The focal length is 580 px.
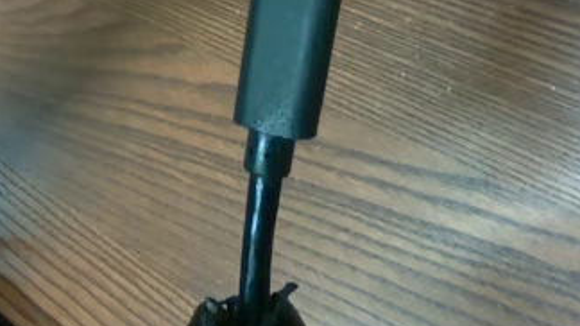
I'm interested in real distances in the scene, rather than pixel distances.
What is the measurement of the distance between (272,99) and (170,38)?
0.268 m

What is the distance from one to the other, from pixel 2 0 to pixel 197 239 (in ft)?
0.770

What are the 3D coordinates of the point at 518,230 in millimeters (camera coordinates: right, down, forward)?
(96, 28, 251)

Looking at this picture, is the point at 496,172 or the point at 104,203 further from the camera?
the point at 104,203

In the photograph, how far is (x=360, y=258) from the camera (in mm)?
277

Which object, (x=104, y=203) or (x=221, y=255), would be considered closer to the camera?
(x=221, y=255)

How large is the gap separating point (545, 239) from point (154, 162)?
203 mm

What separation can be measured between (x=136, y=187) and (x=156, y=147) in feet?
0.085

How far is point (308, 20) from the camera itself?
78 mm

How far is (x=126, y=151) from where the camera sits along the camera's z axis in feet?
1.112

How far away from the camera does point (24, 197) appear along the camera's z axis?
0.371 m

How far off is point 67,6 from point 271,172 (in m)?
0.337

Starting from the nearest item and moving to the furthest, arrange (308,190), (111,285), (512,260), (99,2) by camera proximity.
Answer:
1. (512,260)
2. (308,190)
3. (111,285)
4. (99,2)

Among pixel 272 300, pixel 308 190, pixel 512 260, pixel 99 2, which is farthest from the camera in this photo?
pixel 99 2

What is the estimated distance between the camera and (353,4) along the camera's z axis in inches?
11.32

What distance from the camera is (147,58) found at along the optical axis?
0.338 m

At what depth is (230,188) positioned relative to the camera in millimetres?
309

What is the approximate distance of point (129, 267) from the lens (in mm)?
332

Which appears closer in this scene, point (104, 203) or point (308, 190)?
point (308, 190)

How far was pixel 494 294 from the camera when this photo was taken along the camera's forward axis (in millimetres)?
253

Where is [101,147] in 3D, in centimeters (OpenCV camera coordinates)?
(-11.5, -0.9, 34.8)

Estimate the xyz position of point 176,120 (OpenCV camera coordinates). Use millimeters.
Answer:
(-65, -24, 326)

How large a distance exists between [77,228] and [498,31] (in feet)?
0.849
